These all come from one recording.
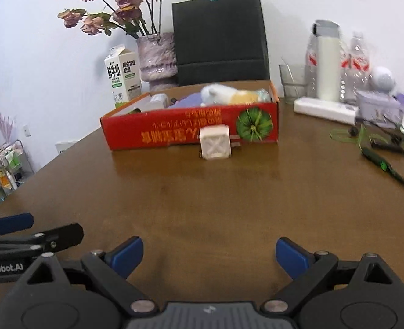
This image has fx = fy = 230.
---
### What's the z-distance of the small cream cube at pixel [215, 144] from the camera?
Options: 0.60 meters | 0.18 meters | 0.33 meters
0.33 meters

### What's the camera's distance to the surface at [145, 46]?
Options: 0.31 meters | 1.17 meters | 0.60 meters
0.60 meters

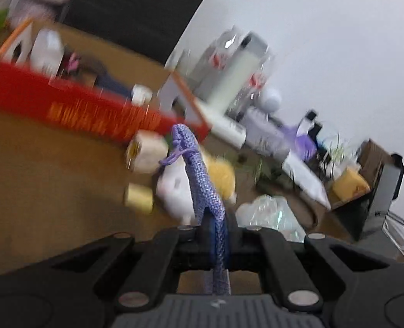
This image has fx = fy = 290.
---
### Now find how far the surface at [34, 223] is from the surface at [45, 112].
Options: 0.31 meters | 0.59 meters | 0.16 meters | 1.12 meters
0.16 meters

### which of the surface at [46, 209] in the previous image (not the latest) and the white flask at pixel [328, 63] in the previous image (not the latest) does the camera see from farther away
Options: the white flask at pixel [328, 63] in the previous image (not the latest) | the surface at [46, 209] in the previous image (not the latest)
the white flask at pixel [328, 63] in the previous image (not the latest)

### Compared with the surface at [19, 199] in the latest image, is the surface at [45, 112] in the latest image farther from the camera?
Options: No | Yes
Yes

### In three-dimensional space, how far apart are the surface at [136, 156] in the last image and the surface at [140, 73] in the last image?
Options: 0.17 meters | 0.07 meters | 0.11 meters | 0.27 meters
0.27 meters

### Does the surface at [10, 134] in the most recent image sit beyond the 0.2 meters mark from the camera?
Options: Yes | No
Yes

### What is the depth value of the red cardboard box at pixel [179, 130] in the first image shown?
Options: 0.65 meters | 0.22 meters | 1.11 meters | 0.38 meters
0.38 meters

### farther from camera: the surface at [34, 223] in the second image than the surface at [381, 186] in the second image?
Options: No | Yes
No

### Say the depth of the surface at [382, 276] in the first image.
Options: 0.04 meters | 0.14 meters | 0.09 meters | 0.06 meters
0.06 meters

